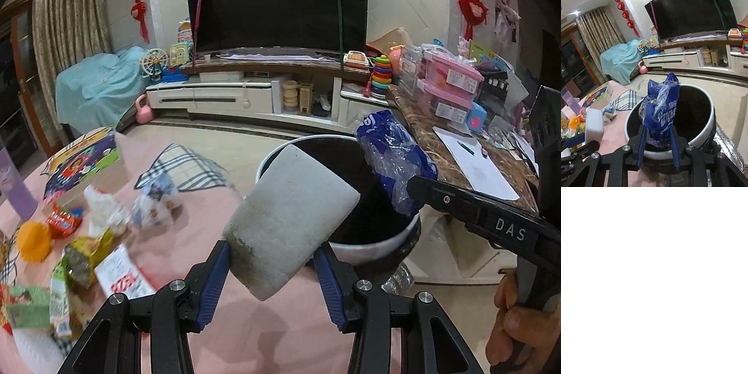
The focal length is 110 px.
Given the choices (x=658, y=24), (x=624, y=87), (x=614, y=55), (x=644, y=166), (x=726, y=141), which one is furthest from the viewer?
(x=614, y=55)

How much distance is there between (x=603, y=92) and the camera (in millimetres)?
464

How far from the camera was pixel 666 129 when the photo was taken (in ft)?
0.37

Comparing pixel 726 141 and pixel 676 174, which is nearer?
pixel 676 174

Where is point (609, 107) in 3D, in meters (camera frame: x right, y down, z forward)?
(-0.158, 0.047, 0.341)

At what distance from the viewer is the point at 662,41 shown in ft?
4.99

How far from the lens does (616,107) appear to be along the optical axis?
380 millimetres

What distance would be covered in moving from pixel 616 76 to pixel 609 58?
43.6cm

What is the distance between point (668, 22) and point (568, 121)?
5.168 ft

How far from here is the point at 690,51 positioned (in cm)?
116.4

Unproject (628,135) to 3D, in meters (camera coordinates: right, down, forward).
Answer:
(-0.054, 0.087, 0.203)

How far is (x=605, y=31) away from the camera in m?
2.20

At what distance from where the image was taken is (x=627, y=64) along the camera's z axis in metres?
1.85

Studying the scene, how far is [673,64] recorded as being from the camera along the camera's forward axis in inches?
57.36

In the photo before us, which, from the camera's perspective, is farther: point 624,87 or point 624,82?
point 624,82

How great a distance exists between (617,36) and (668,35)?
1.77 m

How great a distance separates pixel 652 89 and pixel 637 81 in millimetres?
1822

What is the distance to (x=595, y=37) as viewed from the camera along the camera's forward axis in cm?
209.6

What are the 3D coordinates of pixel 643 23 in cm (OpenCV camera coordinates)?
(-23.2, -142.3, 178.6)

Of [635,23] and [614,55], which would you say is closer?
[635,23]

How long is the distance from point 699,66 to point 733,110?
69.9 cm

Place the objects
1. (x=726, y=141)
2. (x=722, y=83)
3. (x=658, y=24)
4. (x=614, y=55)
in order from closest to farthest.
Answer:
(x=726, y=141), (x=722, y=83), (x=658, y=24), (x=614, y=55)

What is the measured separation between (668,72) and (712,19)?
1056 millimetres
